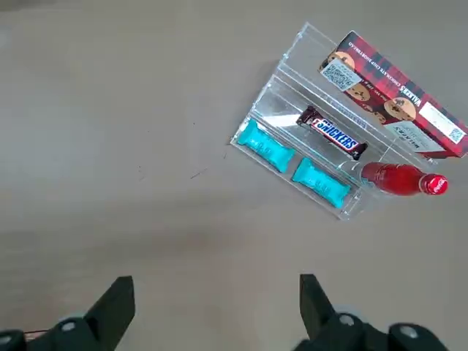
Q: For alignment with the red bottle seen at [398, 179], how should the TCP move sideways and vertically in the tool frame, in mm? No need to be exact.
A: right by 266mm / up by 17mm
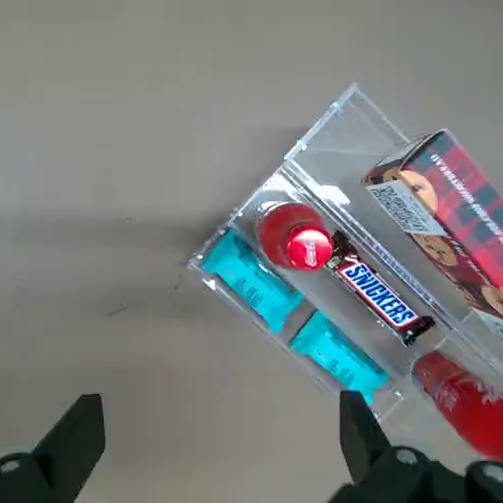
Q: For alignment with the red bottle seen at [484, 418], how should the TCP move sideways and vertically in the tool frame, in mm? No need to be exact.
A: right by 198mm / down by 97mm
